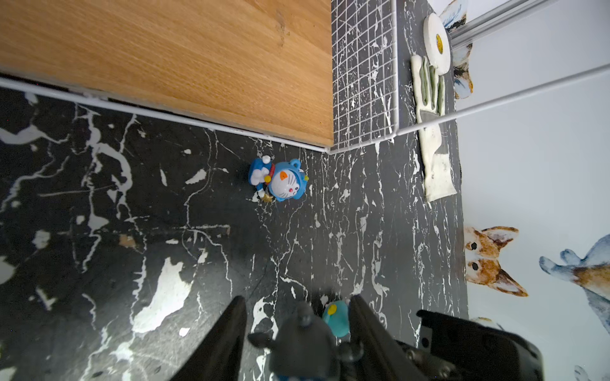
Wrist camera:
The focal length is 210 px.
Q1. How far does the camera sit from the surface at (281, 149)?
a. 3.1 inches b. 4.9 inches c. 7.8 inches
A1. c.

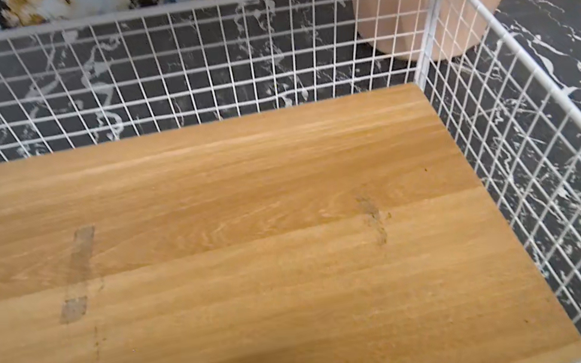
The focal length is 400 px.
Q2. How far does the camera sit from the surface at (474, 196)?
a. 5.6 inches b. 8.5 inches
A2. b.

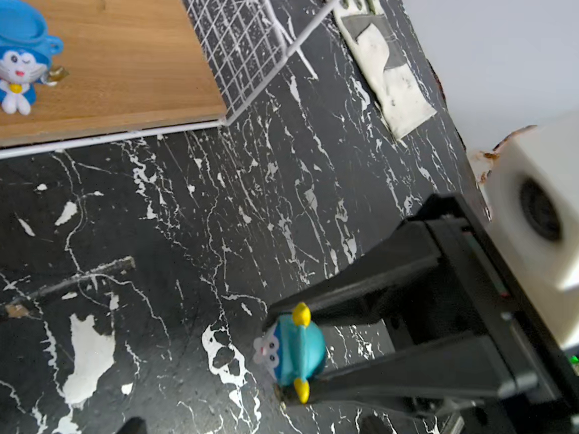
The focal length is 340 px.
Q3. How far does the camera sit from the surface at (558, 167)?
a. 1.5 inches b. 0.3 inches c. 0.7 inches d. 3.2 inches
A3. d.

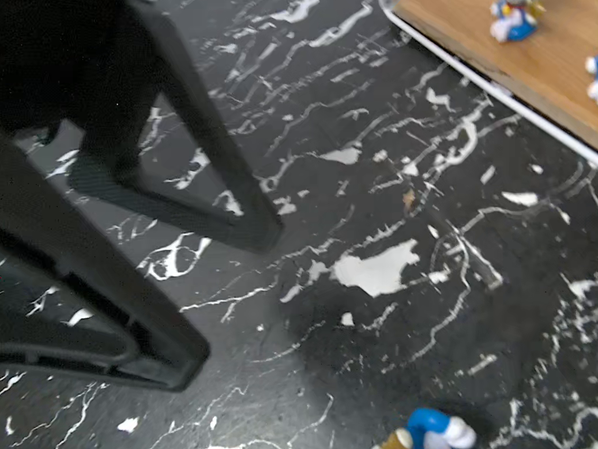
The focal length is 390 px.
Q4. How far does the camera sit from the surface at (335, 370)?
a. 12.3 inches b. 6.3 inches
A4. b.

